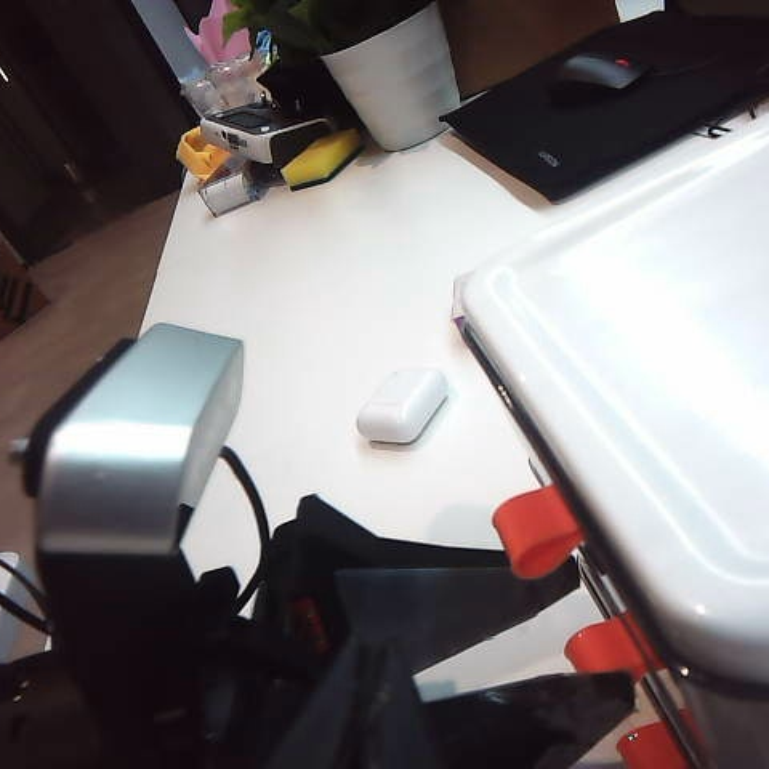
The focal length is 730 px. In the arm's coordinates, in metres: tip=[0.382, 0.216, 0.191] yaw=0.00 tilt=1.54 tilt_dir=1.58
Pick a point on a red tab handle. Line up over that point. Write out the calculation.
Red tab handle: at (537, 527)
Where the gripper would land: (392, 690)
Gap right in the picture ≈ 0.019 m
Gap up in the picture ≈ 0.045 m
Picture right, in the arm's axes = (cos(yaw), sin(yaw)) = (cos(0.00), sin(0.00)) = (1.000, 0.000)
Picture up, in the arm's axes = (-sin(yaw), cos(yaw)) = (0.000, 1.000)
Move = gap right × picture right + gap up × picture up = 0.019 × (1.000, 0.000) + 0.045 × (0.000, 1.000) = (0.019, 0.045) m
New position = tip + move = (0.382, 0.216) + (0.019, 0.045) = (0.401, 0.261) m
Length of the move = √(0.019² + 0.045²) = 0.049 m
Lined up already (within 0.02 m)? 0.049 ≥ 0.02, so no
